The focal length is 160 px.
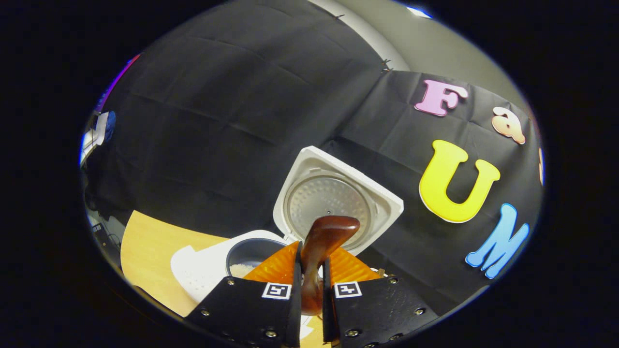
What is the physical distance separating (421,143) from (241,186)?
3.048 feet

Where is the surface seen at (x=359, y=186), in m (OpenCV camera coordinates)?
(0.088, 0.018, 0.265)

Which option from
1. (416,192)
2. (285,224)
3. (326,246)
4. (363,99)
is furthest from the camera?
(363,99)

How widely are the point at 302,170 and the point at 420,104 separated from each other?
0.753 meters

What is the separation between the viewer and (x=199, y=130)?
61.9 centimetres

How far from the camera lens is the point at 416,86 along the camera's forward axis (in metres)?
0.590

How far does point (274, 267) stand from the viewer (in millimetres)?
94

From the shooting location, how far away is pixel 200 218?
84.2 cm

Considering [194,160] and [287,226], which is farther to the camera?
[194,160]

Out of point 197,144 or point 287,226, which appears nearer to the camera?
point 287,226

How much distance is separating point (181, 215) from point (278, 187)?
74.7cm

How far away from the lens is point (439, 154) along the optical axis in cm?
43.4

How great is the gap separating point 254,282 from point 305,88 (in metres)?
0.925

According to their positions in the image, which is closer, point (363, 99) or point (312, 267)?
point (312, 267)

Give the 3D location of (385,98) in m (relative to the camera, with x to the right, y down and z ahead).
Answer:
(0.433, -0.514, 0.709)

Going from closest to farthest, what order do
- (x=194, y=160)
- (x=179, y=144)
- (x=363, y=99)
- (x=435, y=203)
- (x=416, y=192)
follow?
(x=435, y=203) < (x=416, y=192) < (x=179, y=144) < (x=194, y=160) < (x=363, y=99)

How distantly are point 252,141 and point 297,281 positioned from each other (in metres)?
0.813

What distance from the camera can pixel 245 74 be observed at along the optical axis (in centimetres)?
56.4

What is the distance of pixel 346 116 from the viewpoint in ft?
2.735

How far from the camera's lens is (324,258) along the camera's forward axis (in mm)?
97

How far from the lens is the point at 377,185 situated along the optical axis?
0.260m

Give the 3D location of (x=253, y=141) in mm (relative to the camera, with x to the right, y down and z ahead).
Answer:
(-302, -219, 777)

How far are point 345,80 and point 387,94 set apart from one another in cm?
28.7
